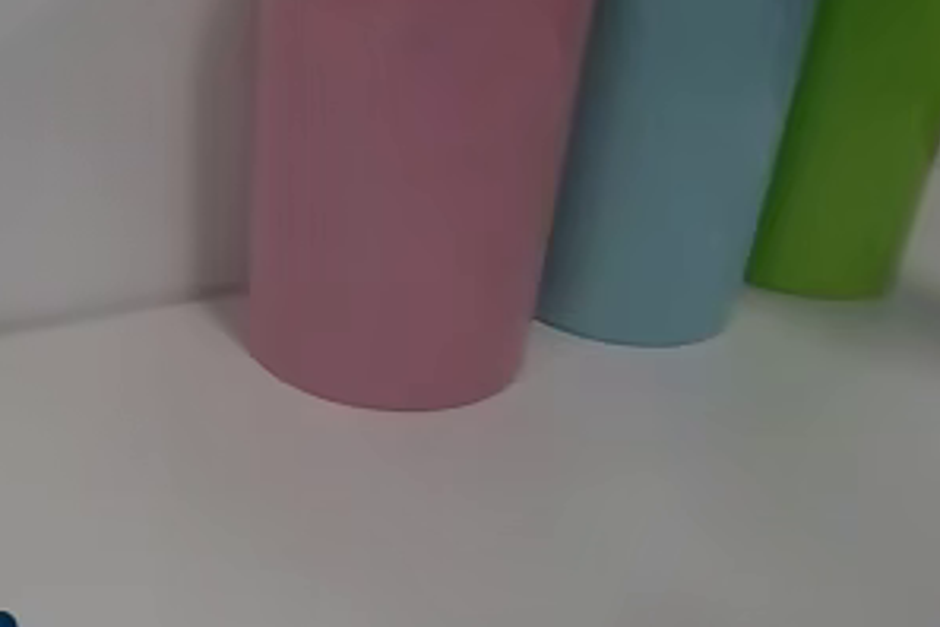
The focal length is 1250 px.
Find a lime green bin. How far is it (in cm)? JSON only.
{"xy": [884, 61], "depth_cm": 65.5}
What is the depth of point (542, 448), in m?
0.546
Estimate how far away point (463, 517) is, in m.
0.494
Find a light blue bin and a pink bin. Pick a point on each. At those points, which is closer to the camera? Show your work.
Light blue bin: at (694, 52), depth ≈ 56.7 cm
Pink bin: at (416, 102), depth ≈ 48.6 cm
Depths: 48.6 < 56.7
Answer: pink bin
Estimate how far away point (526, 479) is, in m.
0.524
